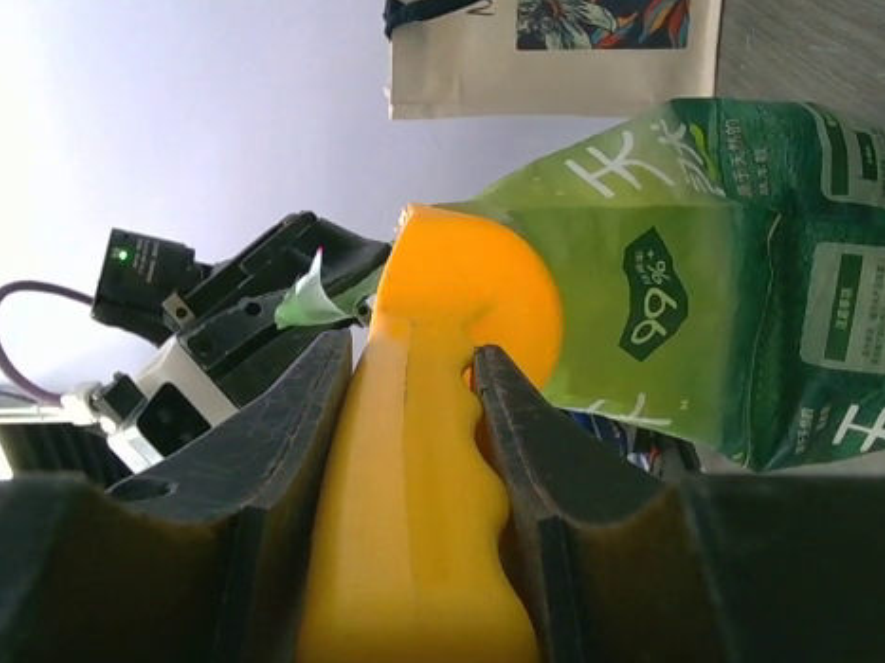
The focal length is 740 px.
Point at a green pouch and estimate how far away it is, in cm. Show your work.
Pixel: (791, 279)
Edges: (737, 101), (737, 461)
Apparent size = 461 - 101 = 360 px
Physical size ~ 13.3 cm
Distance = focal length * physical size / apparent size = 740 * 13.3 / 360 = 27.3 cm
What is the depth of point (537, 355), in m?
0.179
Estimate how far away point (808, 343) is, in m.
0.257
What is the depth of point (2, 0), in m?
0.805
